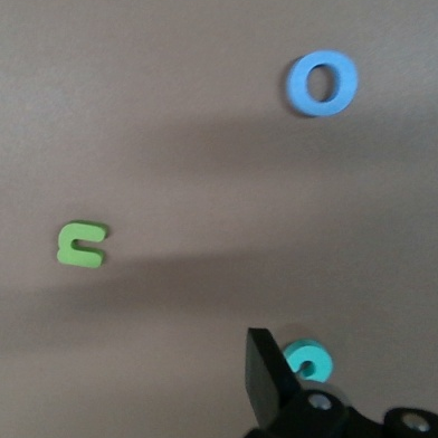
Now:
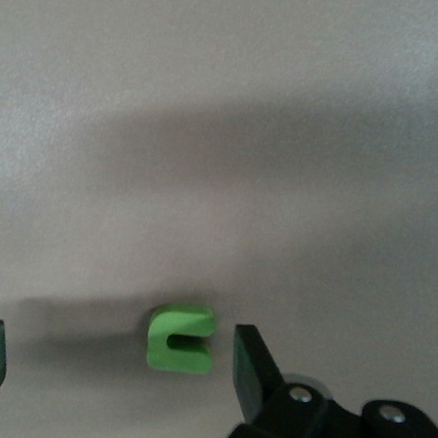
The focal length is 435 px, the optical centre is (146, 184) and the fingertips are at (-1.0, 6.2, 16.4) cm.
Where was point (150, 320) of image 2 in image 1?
[60, 230]
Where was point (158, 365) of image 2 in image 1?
[64, 260]
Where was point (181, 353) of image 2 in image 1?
[80, 252]
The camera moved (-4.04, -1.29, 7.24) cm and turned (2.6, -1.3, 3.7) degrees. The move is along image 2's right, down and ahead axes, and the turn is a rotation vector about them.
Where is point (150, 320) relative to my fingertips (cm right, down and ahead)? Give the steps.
Match in image 1: (60, 230)
Lens distortion: small
Corrected for the turn = (60, 230) rotated by (-2.6, 1.3, -3.7) degrees = (73, 255)
Disparity in x = 73 - 150 = -77 px
Pixels from centre = 73 - 146 = -73 px
Depth = (focal length * move right - pixels from centre * move ahead) / disparity = (435 * (-4.04) - (-73) * 7.24) / (-77) = (-1757.4 - (-528.52)) / (-77) = -1228.88 / (-77) = 16.0 cm
Right of the camera = (x - centre x) * depth / focal length = (150 - 146) * 16.0 / 435 = 0.1 cm
Down from the camera = (y - centre y) * depth / focal length = (320 - 184) * 16.0 / 435 = 5.0 cm
Offset = (right, down, depth) - fingertips = (0.1, 5.0, 16.0) - (-1.0, 6.2, 16.4) = (1.1, -1.2, -0.4) cm
Would the fingertips close on that exact spot? maybe
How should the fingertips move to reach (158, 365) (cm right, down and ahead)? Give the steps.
Match in image 1: (64, 260)
Lens distortion: small
Corrected for the turn = (64, 260) rotated by (-2.6, 1.3, -3.7) degrees = (79, 285)
Disparity in y = 285 - 365 = -80 px
Pixels from centre = 285 - 184 = 101 px
Depth = (focal length * move down - pixels from centre * move ahead) / disparity = (435 * (-1.29) - 101 * 7.24) / (-80) = (-561.15 - 731.24) / (-80) = -1292.39 / (-80) = 16.2 cm
Right of the camera = (x - centre x) * depth / focal length = (158 - 146) * 16.2 / 435 = 0.4 cm
Down from the camera = (y - centre y) * depth / focal length = (365 - 184) * 16.2 / 435 = 6.7 cm
Offset = (right, down, depth) - fingertips = (0.4, 6.7, 16.2) - (-1.0, 6.2, 16.4) = (1.4, 0.5, -0.2) cm
Would the fingertips close on that exact spot? yes
